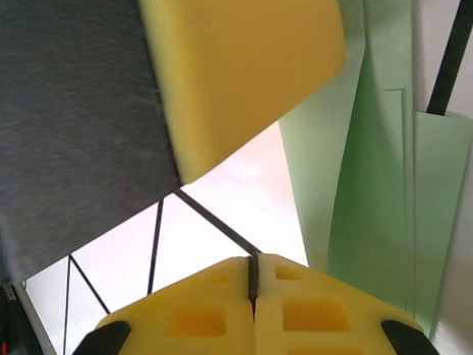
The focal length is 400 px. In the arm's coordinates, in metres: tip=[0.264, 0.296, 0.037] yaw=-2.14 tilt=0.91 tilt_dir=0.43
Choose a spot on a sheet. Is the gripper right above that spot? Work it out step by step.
Sheet: pixel (376, 86)
Going straight down, the gripper lands at: (319, 254)
Offset right in the image ≈ 0.017 m
Offset up in the image ≈ 0.043 m
Image right, in the arm's axes = (cos(yaw), sin(yaw)) = (cos(-2.14), sin(-2.14)) = (-0.539, -0.842)
Image up, in the arm's axes = (-sin(yaw), cos(yaw)) = (0.842, -0.539)
Move = offset right × image right + offset up × image up = 0.017 × (-0.539, -0.842) + 0.043 × (0.842, -0.539) = (0.027, -0.037) m
Target = tip + move = (0.264, 0.296) + (0.027, -0.037) = (0.291, 0.259) m
Distance to move = √(0.027² + (-0.037)²) = 0.046 m
Lined up (within 0.02 m)? 0.046 ≥ 0.02, so no
